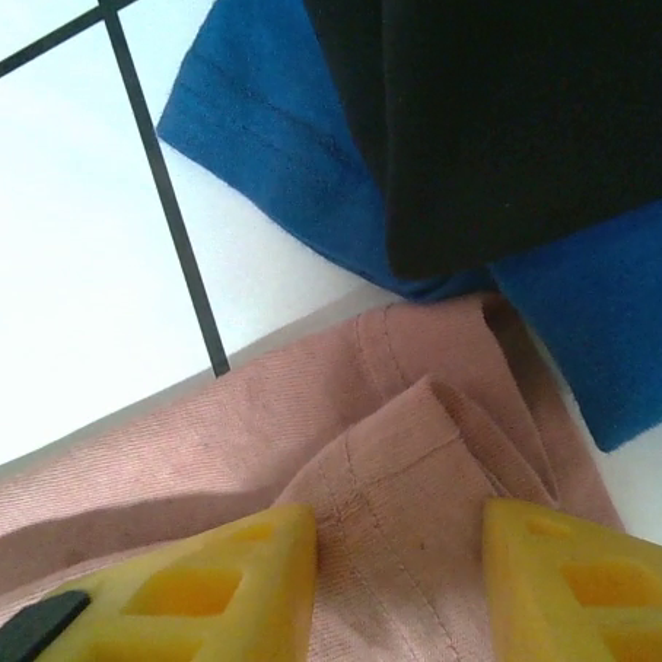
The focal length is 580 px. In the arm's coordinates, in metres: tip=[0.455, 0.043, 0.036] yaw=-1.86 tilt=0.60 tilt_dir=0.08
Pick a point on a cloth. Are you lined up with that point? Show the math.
Cloth: at (406, 414)
Going straight down, the gripper lands at: (397, 530)
Offset right in the picture ≈ 0.002 m
Offset up in the picture ≈ 0.019 m
Picture right, in the arm's axes = (cos(yaw), sin(yaw)) = (cos(-1.86), sin(-1.86)) = (-0.285, -0.958)
Picture up, in the arm's axes = (-sin(yaw), cos(yaw)) = (0.958, -0.285)
Move = offset right * picture right + offset up * picture up = 0.002 * (-0.285, -0.958) + 0.019 * (0.958, -0.285) = (0.018, -0.007) m
New position = tip + move = (0.455, 0.043) + (0.018, -0.007) = (0.473, 0.036) m
Distance to move = sqrt(0.018^2 + (-0.007)^2) = 0.019 m
Lined up (within 0.02 m)? 0.019 < 0.02, so yes
